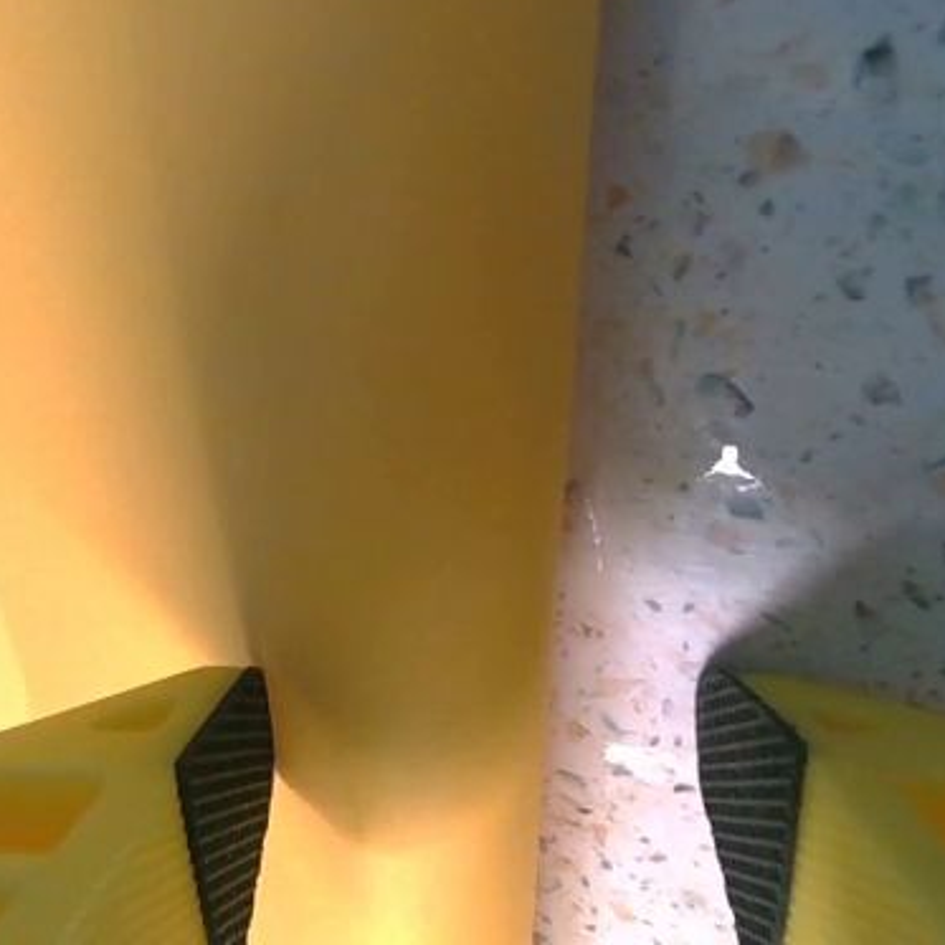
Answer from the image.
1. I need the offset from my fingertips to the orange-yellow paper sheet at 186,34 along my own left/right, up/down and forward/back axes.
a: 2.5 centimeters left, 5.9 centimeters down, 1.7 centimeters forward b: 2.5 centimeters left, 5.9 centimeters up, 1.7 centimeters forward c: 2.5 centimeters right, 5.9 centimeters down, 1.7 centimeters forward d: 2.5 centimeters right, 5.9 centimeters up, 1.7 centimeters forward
b
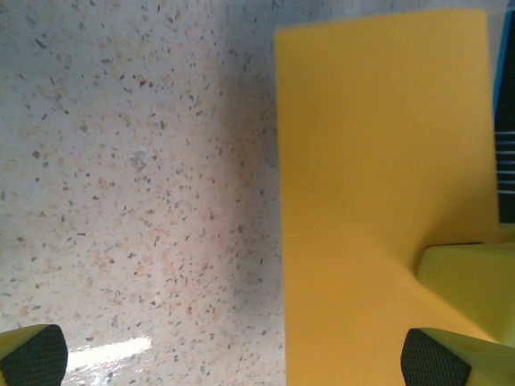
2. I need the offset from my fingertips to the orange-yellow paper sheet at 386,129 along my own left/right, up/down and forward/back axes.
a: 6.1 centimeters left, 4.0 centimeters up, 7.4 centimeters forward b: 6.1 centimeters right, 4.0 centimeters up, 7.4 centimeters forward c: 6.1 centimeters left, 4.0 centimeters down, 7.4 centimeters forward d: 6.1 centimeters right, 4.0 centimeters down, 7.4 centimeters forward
b
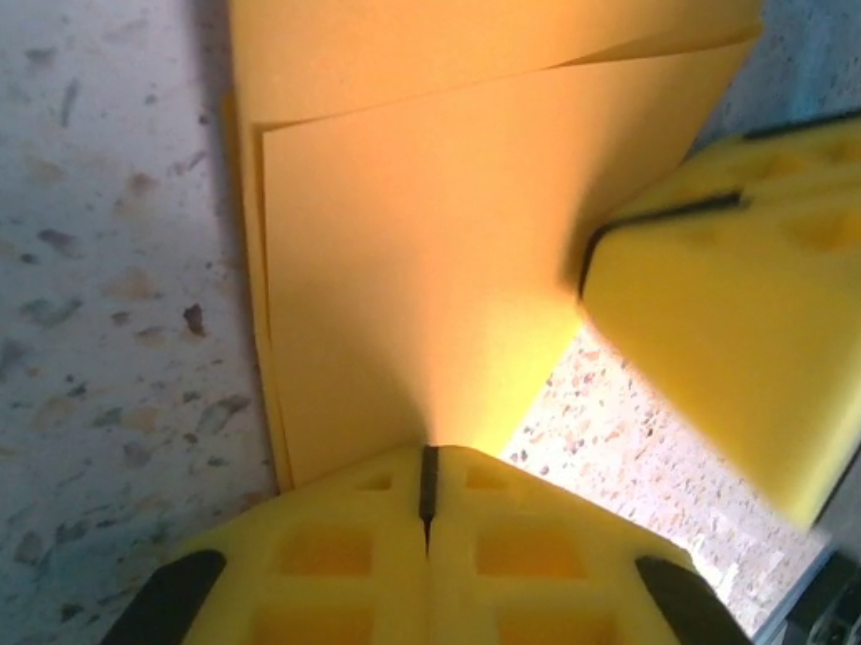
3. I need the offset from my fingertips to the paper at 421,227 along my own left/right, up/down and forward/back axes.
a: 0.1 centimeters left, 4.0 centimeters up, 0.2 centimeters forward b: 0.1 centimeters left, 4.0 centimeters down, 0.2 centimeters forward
a
